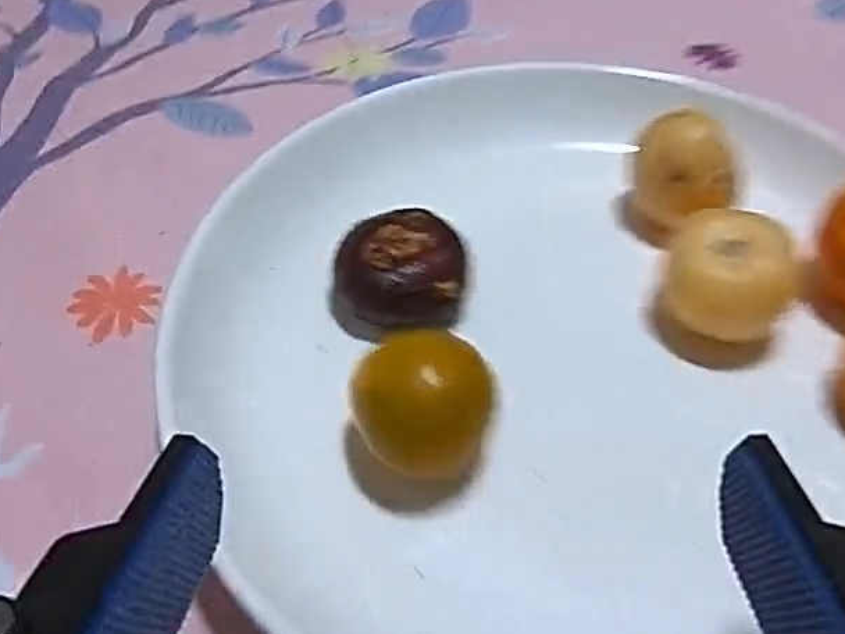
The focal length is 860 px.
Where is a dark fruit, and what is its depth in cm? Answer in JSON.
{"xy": [399, 269], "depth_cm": 24.9}
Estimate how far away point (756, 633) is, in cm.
18.7
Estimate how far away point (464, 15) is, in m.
0.430
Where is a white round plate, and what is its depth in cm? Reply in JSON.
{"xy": [553, 627], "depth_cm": 19.0}
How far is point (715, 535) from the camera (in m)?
0.211
